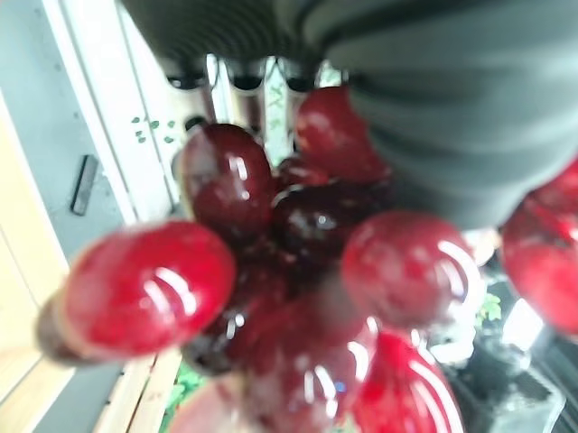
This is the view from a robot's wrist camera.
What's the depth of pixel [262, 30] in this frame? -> 7.1 centimeters
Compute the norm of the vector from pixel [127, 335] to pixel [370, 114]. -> 8.0 centimeters
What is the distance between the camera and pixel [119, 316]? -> 7.2 centimeters
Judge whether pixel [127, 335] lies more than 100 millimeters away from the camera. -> No
